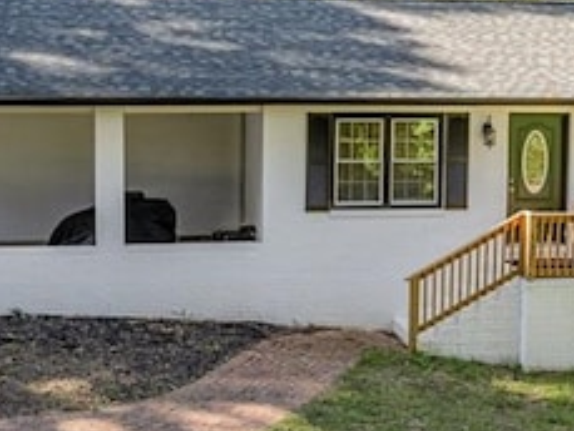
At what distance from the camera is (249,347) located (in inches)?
368

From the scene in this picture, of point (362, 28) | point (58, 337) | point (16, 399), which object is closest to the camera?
point (16, 399)

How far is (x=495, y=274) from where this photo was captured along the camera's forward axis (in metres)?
9.96

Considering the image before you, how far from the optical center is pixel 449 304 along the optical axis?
9945mm

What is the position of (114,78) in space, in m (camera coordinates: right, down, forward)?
(-1.87, -1.49, 9.97)

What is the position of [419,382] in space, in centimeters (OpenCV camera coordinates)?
(123, 153, 868)

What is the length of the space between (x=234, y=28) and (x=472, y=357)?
513 cm

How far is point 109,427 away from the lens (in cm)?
711

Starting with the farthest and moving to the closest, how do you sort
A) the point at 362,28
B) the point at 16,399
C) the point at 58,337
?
the point at 362,28 > the point at 58,337 > the point at 16,399

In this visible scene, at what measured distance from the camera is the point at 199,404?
7.67 metres

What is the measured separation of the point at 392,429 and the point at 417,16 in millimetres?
7159

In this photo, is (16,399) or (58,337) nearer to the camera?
(16,399)

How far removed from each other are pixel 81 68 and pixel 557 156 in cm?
562

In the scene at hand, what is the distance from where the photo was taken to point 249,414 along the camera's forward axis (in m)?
7.48

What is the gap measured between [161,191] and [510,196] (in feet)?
15.5

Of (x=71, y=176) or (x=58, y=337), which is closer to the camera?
(x=58, y=337)

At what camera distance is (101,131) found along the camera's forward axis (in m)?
9.93

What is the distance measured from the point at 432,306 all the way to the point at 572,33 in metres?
4.82

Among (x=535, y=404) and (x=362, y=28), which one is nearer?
(x=535, y=404)

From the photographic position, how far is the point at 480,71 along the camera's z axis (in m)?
10.7

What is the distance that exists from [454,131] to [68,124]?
5.13 meters

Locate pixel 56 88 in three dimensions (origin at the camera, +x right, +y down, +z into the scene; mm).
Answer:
(-2393, -1323, 9587)

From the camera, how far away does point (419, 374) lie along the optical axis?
8934 mm
